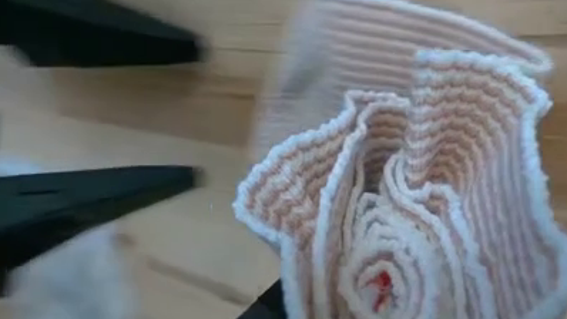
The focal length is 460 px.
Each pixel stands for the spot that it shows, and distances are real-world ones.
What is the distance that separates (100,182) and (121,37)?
0.054m

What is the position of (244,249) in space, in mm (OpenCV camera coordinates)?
(-17, 41, 210)

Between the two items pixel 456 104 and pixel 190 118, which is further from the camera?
pixel 190 118

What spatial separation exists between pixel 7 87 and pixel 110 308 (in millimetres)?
154

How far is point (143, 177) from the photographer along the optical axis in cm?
14.7

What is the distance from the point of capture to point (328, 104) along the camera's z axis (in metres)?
0.139

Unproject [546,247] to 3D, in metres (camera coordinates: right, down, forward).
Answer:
(0.038, 0.013, 0.063)

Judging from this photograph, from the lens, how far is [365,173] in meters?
0.092

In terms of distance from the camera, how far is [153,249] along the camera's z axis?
25.6cm

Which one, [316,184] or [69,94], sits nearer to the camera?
[316,184]

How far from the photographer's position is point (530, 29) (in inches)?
4.22

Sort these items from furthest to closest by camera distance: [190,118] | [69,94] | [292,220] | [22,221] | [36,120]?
1. [36,120]
2. [69,94]
3. [190,118]
4. [22,221]
5. [292,220]

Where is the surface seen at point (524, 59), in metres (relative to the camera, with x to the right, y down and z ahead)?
(0.059, -0.025, 0.108)

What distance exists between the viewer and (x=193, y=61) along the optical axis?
0.179 metres

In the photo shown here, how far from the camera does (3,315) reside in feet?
1.568

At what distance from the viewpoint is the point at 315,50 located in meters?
0.140

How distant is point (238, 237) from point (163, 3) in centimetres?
10.0

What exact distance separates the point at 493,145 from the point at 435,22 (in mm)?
49

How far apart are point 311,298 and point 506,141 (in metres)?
0.043

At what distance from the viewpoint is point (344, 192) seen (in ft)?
0.282

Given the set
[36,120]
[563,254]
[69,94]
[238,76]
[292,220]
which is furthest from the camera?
[36,120]

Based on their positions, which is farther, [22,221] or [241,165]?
[241,165]

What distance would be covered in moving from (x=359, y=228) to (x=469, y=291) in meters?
0.022
